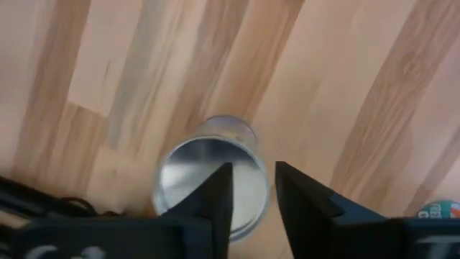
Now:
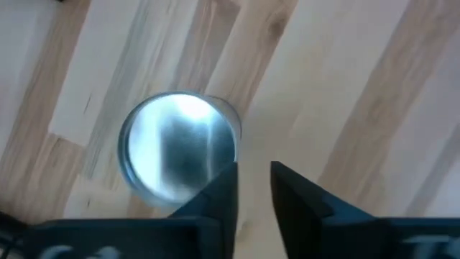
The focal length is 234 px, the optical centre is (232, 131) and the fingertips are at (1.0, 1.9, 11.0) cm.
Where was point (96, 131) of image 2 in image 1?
[117, 100]
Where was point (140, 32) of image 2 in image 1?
out of view
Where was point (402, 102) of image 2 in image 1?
[433, 56]
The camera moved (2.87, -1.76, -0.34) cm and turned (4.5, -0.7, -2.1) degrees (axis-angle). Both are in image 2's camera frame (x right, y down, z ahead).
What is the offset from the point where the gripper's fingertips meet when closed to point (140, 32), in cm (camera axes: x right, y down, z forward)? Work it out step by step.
In image 1: out of view, so can't triangulate
Depth by eye ≈ 21.8 cm
Right of the camera ≈ -8.7 cm
Down from the camera ≈ -9.4 cm
Offset = (right, down, depth) - fingertips = (-8.7, -9.4, 21.8) - (1.0, 1.9, 11.0) = (-9.7, -11.3, 10.8) cm
Between the fingers? no
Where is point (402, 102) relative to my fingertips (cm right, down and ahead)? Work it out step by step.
In image 1: (433, 56)
Lens distortion: small
Without the rotation = (433, 56) rotated by (-4.5, 0.7, 2.1) degrees = (436, 82)
Parallax in x = 436 - 402 = 34 px
Pixels from centre = 436 - 232 = 204 px
Depth = (focal length × move right - pixels from centre × move ahead) / parallax = (234 × 2.87 - 204 × (-0.34)) / 34 = (671.58 - (-69.36)) / 34 = 740.94 / 34 = 21.8 cm
Right of the camera ≈ 16.1 cm
Down from the camera ≈ -2.8 cm
Offset = (right, down, depth) - fingertips = (16.1, -2.8, 21.8) - (1.0, 1.9, 11.0) = (15.1, -4.7, 10.8) cm
Between the fingers? no
